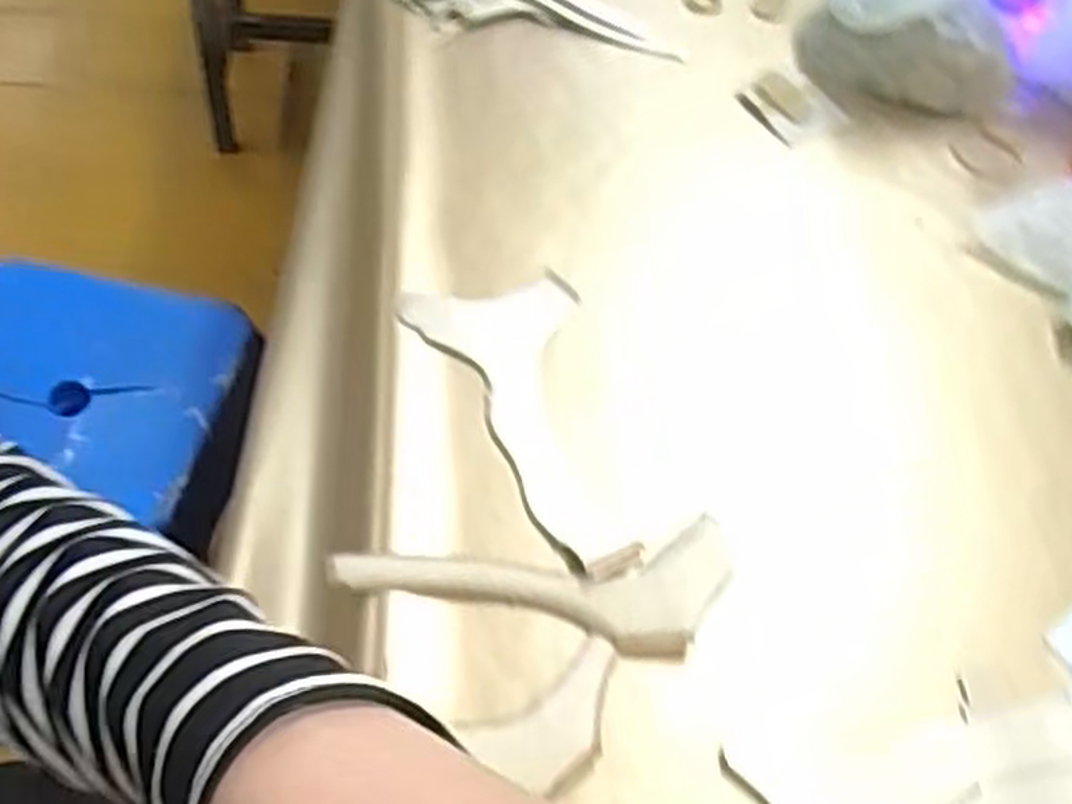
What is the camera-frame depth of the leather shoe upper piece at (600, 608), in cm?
47.3
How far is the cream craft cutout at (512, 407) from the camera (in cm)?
53.2
